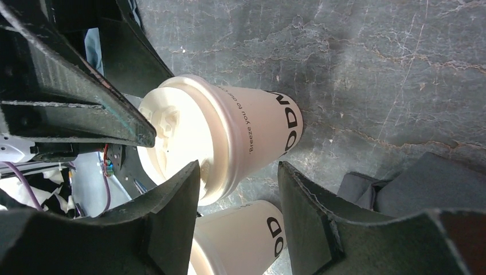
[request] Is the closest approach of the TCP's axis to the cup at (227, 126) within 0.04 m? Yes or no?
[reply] Yes
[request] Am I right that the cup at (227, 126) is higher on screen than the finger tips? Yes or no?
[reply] Yes
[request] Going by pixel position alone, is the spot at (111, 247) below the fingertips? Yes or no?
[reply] Yes
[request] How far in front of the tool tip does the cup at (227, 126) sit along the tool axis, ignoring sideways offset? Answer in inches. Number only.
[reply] 0.5
